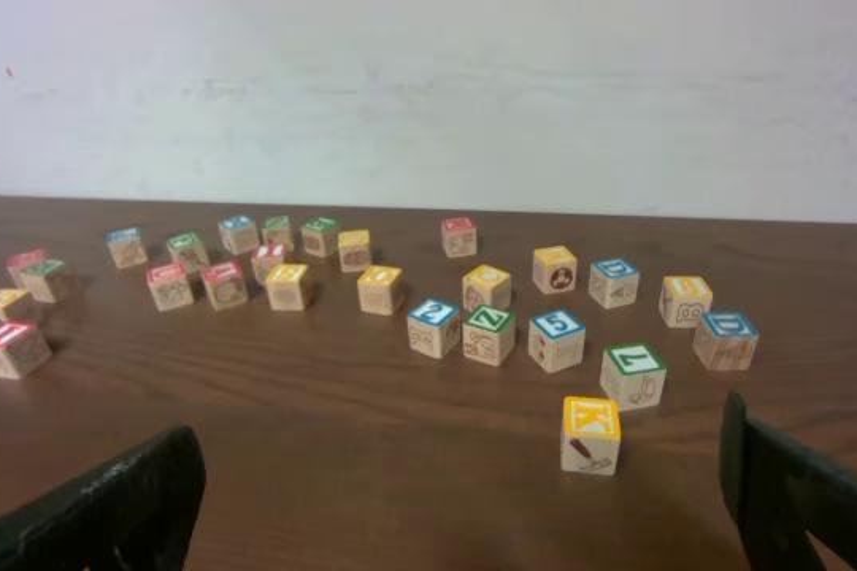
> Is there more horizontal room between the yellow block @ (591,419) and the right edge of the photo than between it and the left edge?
no
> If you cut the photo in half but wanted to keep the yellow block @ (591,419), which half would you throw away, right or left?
left
